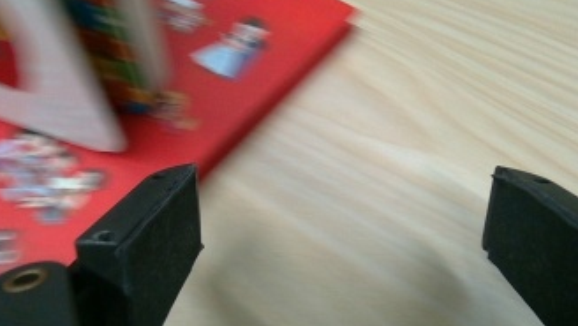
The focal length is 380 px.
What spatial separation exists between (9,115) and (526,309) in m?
0.158

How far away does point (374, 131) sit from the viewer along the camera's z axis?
0.435 feet

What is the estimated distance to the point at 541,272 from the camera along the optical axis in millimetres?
72

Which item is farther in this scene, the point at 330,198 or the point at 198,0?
the point at 198,0

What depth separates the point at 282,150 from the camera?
12.9 cm

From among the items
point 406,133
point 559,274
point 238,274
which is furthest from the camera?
point 406,133

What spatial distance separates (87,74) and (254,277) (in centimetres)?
7.0

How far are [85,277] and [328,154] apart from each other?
84 millimetres

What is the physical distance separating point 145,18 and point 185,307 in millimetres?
80

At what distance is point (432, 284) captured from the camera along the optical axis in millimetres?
108

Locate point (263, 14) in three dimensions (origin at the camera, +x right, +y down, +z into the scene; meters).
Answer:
(-0.009, -0.056, 0.144)

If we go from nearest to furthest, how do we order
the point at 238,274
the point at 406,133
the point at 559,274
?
the point at 559,274 < the point at 238,274 < the point at 406,133

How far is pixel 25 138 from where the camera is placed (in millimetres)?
117

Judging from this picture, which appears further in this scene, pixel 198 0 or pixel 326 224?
pixel 198 0

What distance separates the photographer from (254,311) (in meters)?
0.105

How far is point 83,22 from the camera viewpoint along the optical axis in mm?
101

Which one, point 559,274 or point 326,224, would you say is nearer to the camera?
point 559,274

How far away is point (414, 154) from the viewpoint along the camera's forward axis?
5.05 inches

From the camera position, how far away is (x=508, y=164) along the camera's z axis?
12.6cm

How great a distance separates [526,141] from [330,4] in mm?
88

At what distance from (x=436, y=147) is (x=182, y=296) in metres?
0.093

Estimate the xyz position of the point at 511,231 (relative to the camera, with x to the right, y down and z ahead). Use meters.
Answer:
(0.048, 0.015, 0.080)

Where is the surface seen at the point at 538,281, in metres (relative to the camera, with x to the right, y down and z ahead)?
(0.049, 0.023, 0.073)
